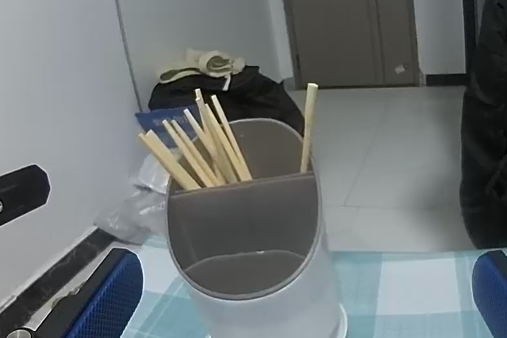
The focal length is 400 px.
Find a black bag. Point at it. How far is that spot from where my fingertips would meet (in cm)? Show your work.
Where the fingertips would meet: at (313, 247), depth ≈ 12.9 cm
Black bag: at (251, 96), depth ≈ 140.6 cm
Ahead = object depth − fingertip depth = 140.6 − 12.9 = 127.7 cm
Right of the fingertips ≈ -21.0 cm
Down from the fingertips ≈ -18.5 cm
Straight-line distance = √(ahead² + right² + down²) = √(127.7² + (-21.0)² + (-18.5)²) = 130.7 cm
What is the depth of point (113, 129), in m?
1.271
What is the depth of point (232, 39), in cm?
209.6
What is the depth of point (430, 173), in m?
1.419
